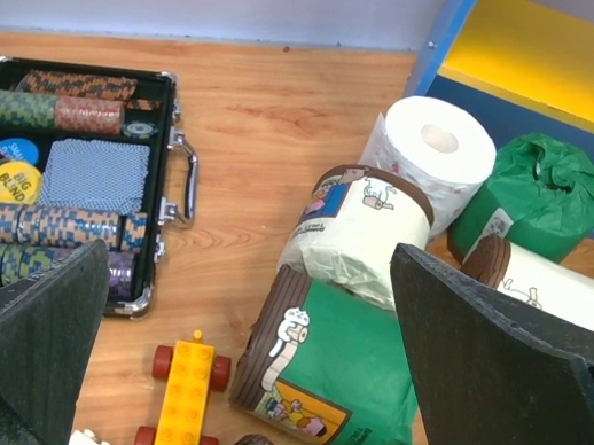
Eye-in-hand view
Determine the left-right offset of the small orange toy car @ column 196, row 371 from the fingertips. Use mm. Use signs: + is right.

-44

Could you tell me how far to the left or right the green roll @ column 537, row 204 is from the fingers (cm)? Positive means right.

25.0

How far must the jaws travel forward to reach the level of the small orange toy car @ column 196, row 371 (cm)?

5.8

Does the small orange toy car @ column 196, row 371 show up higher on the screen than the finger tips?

no

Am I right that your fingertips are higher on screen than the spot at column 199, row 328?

yes

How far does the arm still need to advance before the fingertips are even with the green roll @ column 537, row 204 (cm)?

18.6

